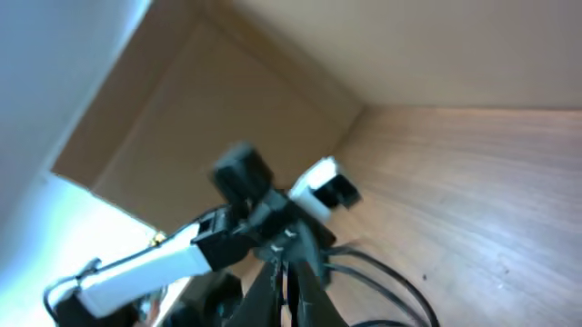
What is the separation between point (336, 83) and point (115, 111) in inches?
28.52

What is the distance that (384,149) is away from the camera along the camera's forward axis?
80.3 cm

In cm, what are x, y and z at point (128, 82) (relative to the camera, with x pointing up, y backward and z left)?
(24.5, -88.8, 48.4)

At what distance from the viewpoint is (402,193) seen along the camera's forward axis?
649 mm

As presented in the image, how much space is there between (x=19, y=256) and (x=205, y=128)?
4.328ft

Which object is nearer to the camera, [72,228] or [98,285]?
[98,285]

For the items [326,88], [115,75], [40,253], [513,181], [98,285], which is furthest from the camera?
[40,253]

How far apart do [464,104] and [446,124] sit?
5.4cm

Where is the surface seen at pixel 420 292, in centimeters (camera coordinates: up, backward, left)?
(-21.3, -48.2, -21.8)

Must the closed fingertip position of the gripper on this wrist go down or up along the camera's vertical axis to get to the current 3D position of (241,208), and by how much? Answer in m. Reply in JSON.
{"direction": "down", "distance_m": 0.027}

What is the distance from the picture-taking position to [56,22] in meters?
1.252

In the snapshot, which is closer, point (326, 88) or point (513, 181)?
point (513, 181)

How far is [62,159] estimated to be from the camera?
89.6 cm

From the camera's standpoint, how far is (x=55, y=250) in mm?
1489

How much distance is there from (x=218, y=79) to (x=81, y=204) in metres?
1.079

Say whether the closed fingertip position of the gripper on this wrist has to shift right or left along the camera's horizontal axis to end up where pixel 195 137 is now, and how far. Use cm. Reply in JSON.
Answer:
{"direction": "left", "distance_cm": 30.2}

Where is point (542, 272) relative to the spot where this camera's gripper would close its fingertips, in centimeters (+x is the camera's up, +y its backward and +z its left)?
(-10.1, -26.7, -31.5)

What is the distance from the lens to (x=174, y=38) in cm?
89.3

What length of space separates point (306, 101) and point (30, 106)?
1.254 metres

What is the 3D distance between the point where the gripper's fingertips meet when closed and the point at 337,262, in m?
0.662

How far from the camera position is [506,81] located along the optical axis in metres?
0.478

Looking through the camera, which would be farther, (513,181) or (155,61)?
(155,61)

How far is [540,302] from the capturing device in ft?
1.140

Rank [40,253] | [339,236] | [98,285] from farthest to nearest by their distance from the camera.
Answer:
[40,253]
[339,236]
[98,285]

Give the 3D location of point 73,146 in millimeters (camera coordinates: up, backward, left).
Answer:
(49, -894, 657)

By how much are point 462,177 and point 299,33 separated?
57.7 cm

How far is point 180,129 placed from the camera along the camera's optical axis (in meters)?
0.951
